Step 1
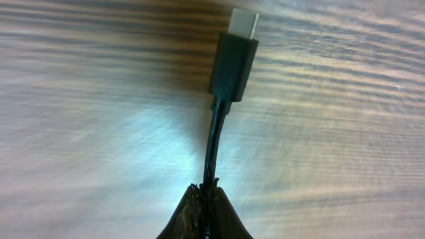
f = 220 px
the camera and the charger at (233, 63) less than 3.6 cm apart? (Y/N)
N.
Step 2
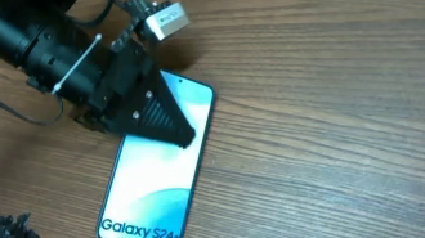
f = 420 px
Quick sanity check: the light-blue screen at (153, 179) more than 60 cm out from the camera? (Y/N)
N.
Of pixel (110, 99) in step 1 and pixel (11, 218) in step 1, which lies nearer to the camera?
pixel (110, 99) in step 1
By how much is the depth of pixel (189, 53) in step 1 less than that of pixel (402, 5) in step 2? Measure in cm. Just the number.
32.6
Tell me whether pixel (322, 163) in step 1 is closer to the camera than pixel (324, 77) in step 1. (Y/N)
N.
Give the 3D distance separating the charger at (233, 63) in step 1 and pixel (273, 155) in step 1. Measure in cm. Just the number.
6.2
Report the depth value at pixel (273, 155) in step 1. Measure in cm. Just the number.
11.6
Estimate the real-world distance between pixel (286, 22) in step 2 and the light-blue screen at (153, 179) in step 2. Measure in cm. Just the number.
21.1
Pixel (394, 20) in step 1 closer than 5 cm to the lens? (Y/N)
N.
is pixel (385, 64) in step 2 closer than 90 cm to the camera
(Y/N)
Y.
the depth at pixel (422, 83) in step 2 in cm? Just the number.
38.5
